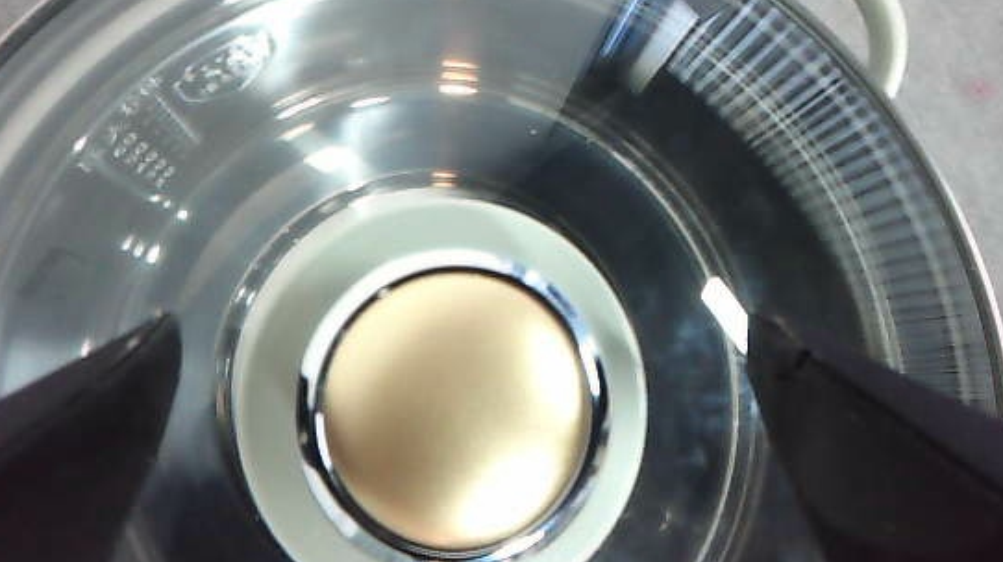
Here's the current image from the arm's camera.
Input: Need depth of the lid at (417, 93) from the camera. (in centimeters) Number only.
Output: 22
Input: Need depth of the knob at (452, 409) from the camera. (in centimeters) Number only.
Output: 13
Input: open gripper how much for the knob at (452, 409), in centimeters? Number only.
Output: 4
